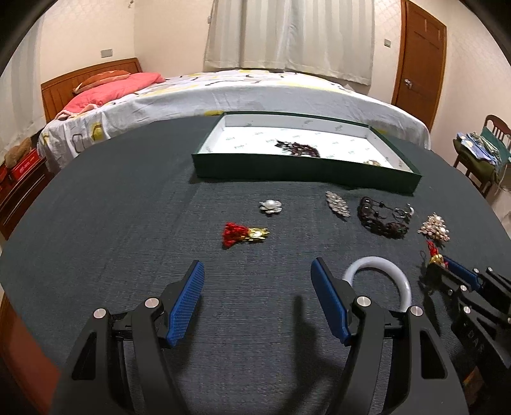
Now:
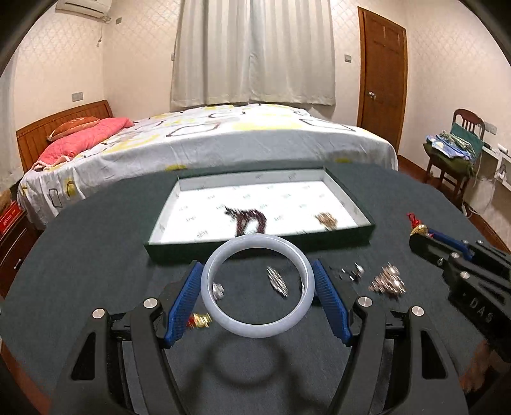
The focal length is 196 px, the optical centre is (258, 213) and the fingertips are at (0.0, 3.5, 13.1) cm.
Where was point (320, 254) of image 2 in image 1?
[372, 191]
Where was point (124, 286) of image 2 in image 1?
[160, 201]
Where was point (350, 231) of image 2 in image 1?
[401, 175]
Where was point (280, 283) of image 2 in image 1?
[339, 207]
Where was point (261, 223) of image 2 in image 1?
[315, 156]
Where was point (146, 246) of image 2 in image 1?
[195, 156]
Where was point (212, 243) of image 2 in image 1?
[271, 155]
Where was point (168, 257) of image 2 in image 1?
[218, 171]
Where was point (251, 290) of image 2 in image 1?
[309, 210]
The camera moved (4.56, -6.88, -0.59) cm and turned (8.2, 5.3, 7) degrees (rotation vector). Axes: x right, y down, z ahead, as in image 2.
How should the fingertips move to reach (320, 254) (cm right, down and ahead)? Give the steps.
In image 1: (372, 191)
Lens distortion: too large to triangulate
Depth by eye ≈ 25.3 cm
Right of the camera ≈ 8.5 cm
Down from the camera ≈ 5.5 cm
Offset = (right, down, depth) - fingertips = (8.5, 5.5, 25.3) - (0.0, 3.5, 13.1) = (8.5, 2.0, 12.2) cm
Between the fingers? no
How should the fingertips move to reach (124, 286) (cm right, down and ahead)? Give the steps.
In image 1: (160, 201)
Lens distortion: too large to triangulate
Depth by eye ≈ 20.7 cm
Right of the camera ≈ -18.2 cm
Down from the camera ≈ 9.9 cm
Offset = (right, down, depth) - fingertips = (-18.2, 9.9, 20.7) - (0.0, 3.5, 13.1) = (-18.2, 6.4, 7.6) cm
Between the fingers? no
